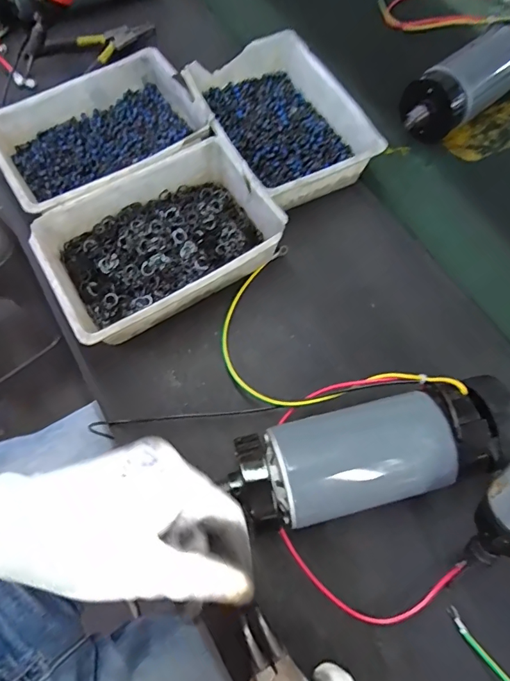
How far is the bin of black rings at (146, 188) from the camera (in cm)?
42.2
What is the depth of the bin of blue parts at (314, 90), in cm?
48.6
